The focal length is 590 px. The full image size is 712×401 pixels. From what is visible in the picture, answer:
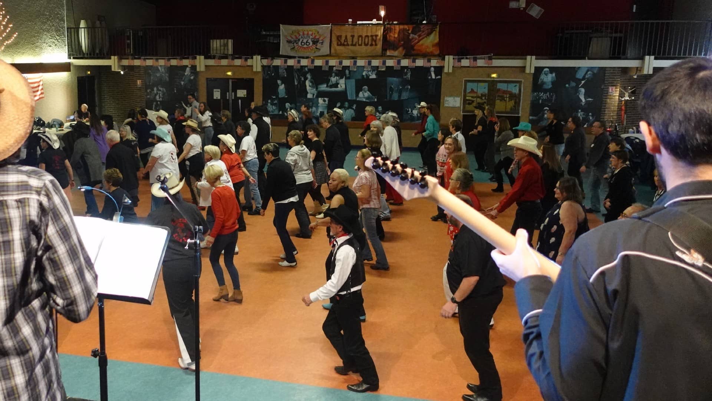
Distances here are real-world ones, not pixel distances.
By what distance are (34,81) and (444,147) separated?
12475mm

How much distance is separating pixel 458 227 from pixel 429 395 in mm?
1347

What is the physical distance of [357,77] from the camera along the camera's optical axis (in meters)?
19.2

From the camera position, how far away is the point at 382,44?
59.5 feet

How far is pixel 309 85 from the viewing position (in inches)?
769

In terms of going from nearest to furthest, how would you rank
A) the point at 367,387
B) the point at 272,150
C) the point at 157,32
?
the point at 367,387, the point at 272,150, the point at 157,32

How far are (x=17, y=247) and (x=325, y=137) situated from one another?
30.6ft

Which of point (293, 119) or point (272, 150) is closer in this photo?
point (272, 150)

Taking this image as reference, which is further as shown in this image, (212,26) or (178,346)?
(212,26)

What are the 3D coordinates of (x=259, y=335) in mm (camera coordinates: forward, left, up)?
(5621, 921, -1281)

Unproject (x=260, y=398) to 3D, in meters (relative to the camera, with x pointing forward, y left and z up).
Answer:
(4.49, 0.72, -1.51)

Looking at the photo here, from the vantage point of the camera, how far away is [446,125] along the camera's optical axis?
18.7 metres

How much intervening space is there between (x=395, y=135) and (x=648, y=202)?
208 inches

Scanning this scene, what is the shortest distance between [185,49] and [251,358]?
1811cm

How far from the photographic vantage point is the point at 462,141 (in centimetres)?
1027

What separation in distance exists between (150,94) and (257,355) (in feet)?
58.6

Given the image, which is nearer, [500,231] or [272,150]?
[500,231]

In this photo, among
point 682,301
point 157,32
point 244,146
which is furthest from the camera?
point 157,32

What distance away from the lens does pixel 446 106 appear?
61.0 ft

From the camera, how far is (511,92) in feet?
58.9

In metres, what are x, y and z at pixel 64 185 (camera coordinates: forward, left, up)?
(8.56, 4.23, 0.22)

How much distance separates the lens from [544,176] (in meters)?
8.20

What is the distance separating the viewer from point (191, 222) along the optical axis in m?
4.93
